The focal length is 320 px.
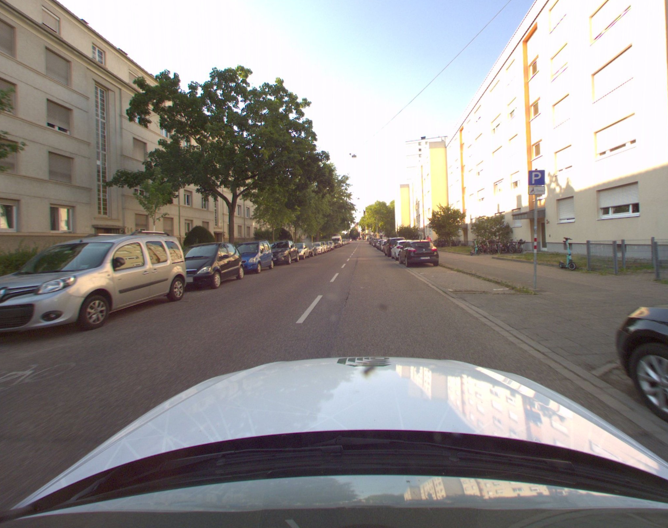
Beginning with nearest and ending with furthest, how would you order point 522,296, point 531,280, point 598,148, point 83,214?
point 522,296 → point 531,280 → point 598,148 → point 83,214

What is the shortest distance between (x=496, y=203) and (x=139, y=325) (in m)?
28.2

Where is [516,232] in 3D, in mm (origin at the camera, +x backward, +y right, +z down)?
(-23285, 14098, -2375)

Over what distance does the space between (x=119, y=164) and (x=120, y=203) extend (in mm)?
2919

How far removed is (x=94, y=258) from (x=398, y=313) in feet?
23.5

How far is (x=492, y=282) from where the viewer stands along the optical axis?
10114mm

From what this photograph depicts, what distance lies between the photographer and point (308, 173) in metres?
22.5

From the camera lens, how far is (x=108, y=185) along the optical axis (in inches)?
783

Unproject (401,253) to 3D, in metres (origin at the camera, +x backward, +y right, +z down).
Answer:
(-19.31, 4.25, -0.65)

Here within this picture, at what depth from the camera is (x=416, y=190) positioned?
65420mm

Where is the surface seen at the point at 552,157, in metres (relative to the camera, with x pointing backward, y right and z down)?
(-17.45, 13.04, -6.24)

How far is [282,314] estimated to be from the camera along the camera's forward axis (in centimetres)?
692

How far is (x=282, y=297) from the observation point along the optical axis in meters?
8.83

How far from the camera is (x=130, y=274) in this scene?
23.6 ft

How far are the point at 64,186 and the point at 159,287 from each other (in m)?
17.9

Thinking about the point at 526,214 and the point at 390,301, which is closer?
the point at 390,301

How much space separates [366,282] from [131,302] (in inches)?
278

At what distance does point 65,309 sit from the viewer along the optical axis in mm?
5759

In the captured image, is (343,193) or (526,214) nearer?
(526,214)

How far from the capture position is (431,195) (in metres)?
47.0

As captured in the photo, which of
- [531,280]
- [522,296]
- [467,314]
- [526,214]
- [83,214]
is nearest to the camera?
[467,314]

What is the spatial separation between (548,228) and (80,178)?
29.8m

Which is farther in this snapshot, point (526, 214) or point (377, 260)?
point (377, 260)
